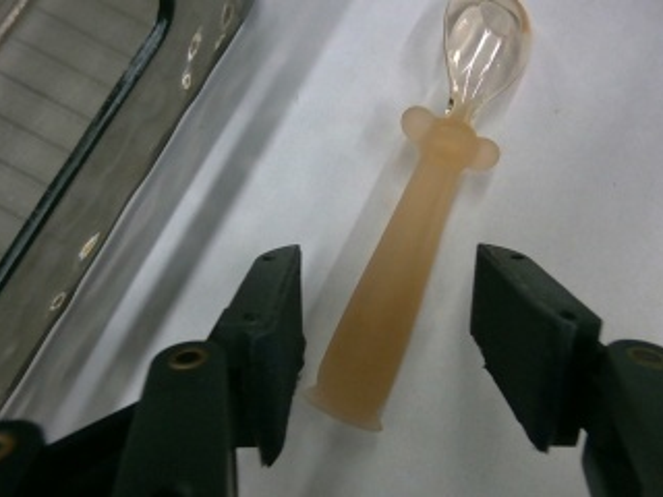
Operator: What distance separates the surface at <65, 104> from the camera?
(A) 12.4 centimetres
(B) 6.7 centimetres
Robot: A
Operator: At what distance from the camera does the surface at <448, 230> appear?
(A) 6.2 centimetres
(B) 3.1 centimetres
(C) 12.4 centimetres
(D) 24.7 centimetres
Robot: C
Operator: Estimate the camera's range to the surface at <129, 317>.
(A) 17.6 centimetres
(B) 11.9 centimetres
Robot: B
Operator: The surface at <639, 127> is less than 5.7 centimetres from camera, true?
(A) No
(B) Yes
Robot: A
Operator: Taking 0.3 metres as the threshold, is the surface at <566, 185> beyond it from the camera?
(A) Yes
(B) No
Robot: B
